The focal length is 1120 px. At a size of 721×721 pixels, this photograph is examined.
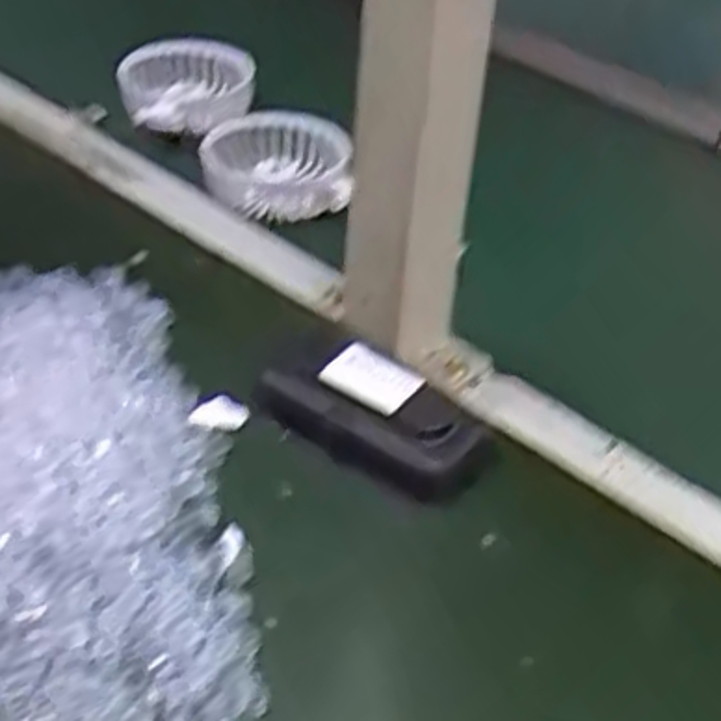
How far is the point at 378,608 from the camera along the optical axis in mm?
445

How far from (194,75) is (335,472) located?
41.5 cm

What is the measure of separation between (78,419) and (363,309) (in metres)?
0.154

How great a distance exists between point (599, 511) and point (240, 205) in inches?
12.61

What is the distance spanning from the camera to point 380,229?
1.722 ft

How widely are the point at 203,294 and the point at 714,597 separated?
288 mm

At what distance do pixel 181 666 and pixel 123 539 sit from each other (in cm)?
6.1

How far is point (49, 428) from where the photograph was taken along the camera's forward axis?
472mm

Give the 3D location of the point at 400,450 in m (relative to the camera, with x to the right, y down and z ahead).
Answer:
(0.017, 0.039, 0.484)

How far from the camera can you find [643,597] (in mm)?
437

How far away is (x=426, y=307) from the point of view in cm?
54.5

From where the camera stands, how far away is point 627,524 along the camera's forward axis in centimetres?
44.9

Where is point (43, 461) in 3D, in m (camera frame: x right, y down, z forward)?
(-0.127, 0.041, 0.459)

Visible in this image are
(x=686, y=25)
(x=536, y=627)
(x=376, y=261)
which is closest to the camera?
(x=536, y=627)

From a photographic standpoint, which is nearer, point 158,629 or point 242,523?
point 158,629

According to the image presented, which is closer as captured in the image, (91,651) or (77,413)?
(91,651)

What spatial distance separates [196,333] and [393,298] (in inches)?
3.88

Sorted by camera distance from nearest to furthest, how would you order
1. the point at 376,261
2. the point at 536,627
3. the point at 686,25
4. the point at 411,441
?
the point at 536,627 < the point at 411,441 < the point at 376,261 < the point at 686,25

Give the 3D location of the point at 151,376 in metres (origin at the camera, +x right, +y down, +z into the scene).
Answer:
(-0.095, 0.007, 0.514)

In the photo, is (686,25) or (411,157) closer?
(411,157)

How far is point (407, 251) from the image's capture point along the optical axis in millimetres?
519

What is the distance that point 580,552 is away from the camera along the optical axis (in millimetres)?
451

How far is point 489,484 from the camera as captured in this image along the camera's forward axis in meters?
0.477
